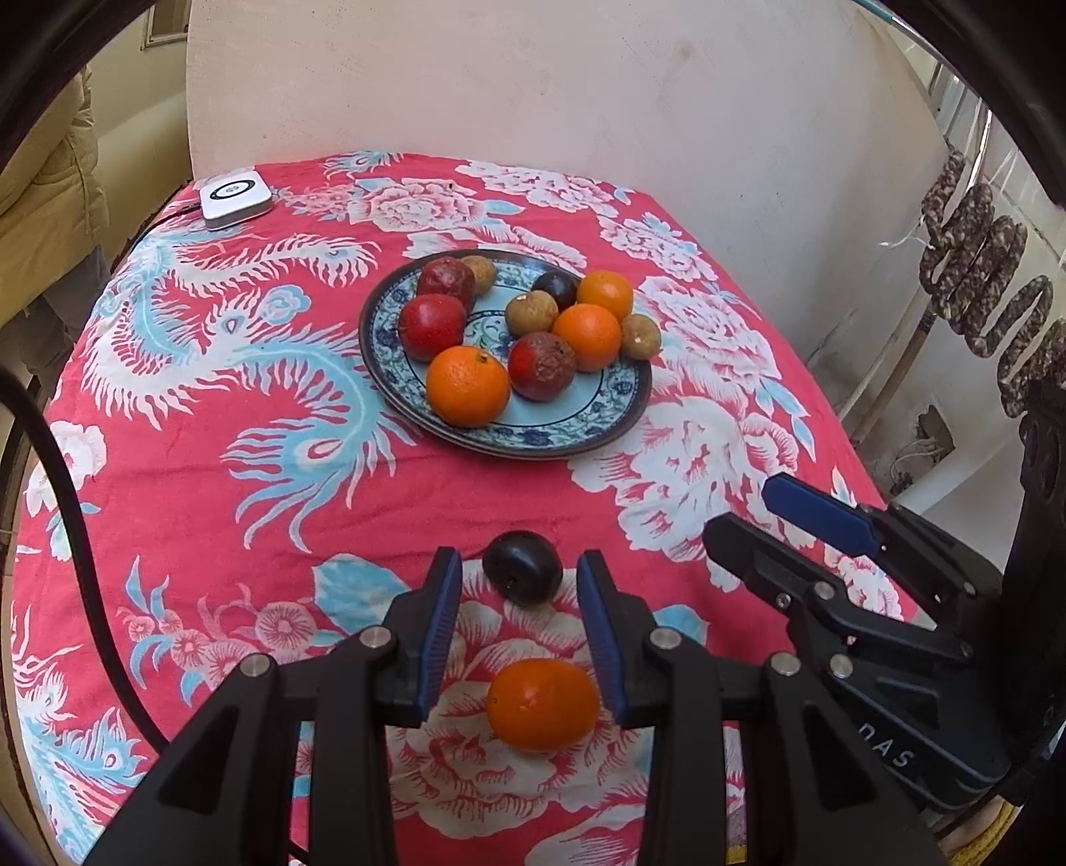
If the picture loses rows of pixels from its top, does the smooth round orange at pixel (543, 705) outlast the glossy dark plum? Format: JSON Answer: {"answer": "yes"}
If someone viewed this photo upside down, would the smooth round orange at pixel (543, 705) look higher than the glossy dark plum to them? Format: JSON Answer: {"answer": "yes"}
